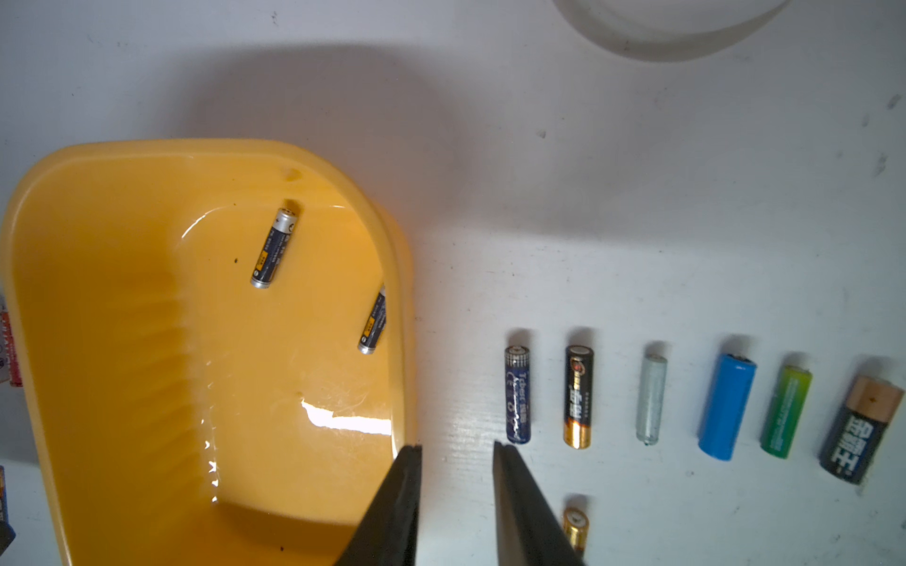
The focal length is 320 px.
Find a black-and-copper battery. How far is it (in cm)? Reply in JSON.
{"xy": [284, 222], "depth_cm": 16.7}
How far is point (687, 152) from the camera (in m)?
0.151
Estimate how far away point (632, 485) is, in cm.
17.9
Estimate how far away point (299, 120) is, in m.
0.168
